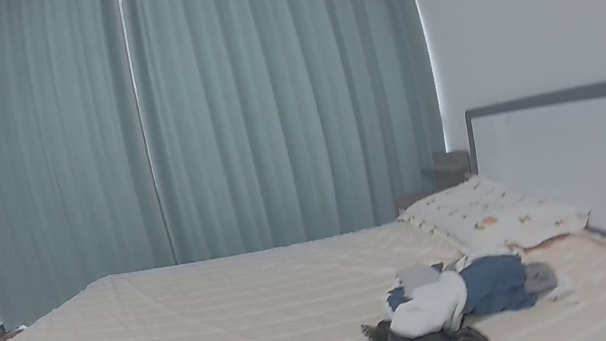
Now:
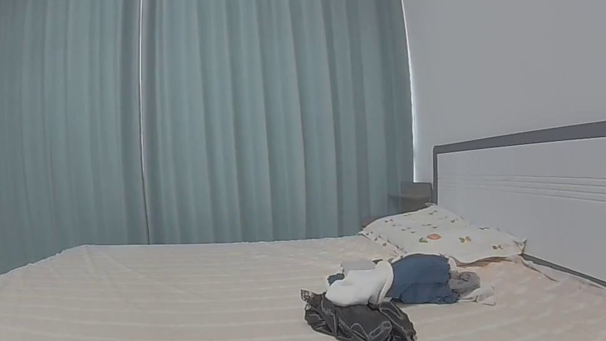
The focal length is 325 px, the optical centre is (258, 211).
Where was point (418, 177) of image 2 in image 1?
[451, 146]
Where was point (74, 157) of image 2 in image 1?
[82, 183]
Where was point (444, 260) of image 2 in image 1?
[515, 258]
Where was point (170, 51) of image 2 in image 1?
[162, 54]
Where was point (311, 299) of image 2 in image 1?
[374, 333]
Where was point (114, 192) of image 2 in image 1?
[131, 213]
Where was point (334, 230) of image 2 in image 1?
[370, 216]
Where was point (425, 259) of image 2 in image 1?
[496, 262]
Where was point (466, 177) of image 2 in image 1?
[508, 142]
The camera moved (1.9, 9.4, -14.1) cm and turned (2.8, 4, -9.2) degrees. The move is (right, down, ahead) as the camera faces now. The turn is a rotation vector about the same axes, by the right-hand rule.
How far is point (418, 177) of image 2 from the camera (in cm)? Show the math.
Same point in image 1: (451, 146)
Lens distortion: too large to triangulate
Estimated depth ~ 188.2 cm
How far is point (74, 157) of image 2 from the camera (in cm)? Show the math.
Same point in image 1: (82, 183)
Lens distortion: too large to triangulate
Estimated depth ~ 196.6 cm
